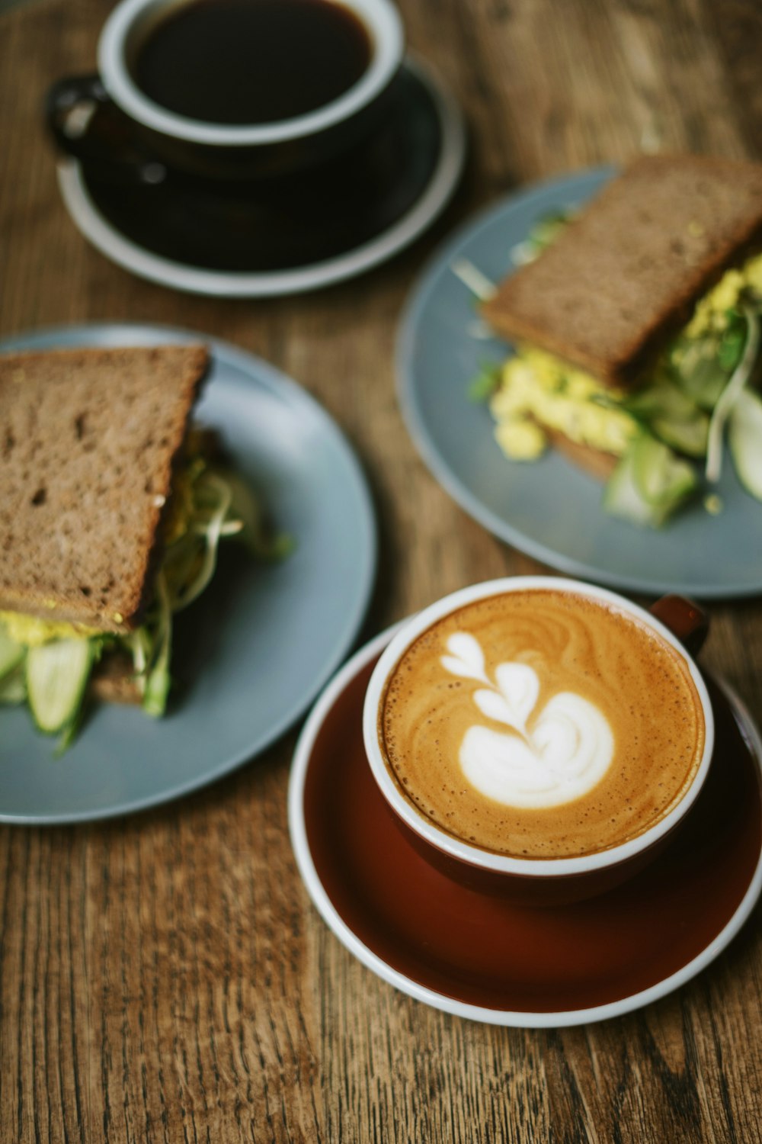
Input: What depth would a depth sensor at the camera report for the saucer rim located at (297, 274)?
Output: approximately 52.6 cm
Input: Which is farther from the spot the photo was taken from, the cucumber slice located at (59, 681) or the black cup handle located at (98, 132)?
Output: the black cup handle
Input: what depth is the red ceramic cup located at (565, 869) at
Output: approximately 34.1 cm
Input: I'm trying to tell which is farther from the camera, the surface at (245, 626) or the milk foam swirl located at (526, 750).
Output: the surface at (245, 626)
Input: What depth does the camera see the cappuccino in cup located at (542, 723) at?
Output: approximately 36.8 cm
Input: Distance, the cappuccino in cup located at (542, 723) to the red ceramic cup located at (565, 869)?
Output: approximately 4.4 cm
